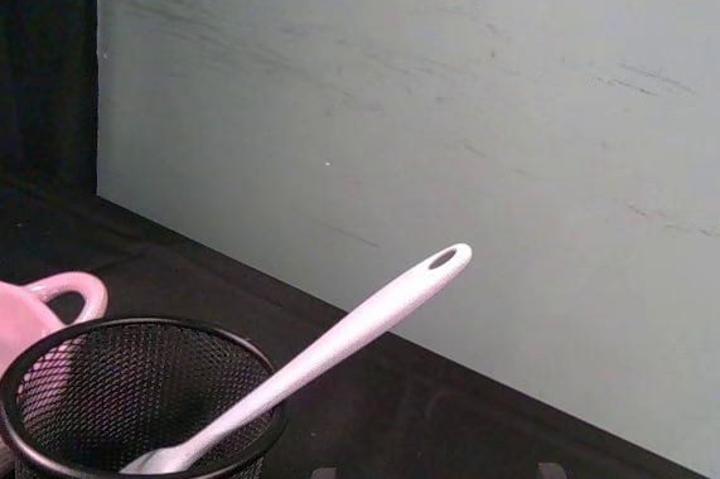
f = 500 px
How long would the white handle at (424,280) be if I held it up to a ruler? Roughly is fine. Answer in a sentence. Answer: The longest side of the white handle at (424,280) is approximately 13 cm.
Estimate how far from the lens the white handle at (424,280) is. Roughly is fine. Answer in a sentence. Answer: The white handle at (424,280) lies at roughly 17 cm from the camera.
